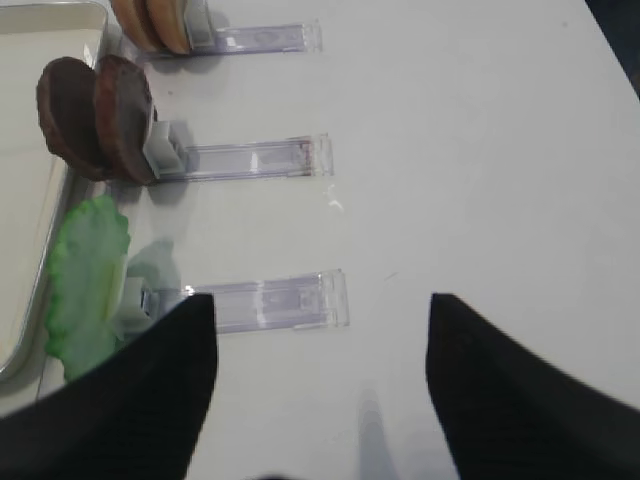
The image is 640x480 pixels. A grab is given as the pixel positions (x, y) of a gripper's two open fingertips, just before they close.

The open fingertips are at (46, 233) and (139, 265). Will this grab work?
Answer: Yes

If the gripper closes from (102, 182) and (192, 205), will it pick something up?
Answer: No

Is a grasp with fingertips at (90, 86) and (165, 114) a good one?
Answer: Yes

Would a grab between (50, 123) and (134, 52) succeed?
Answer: No

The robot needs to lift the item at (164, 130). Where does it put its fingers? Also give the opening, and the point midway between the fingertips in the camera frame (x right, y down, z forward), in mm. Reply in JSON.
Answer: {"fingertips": [[79, 142], [167, 70]], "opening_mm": 83, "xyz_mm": [-137, -83, 341]}

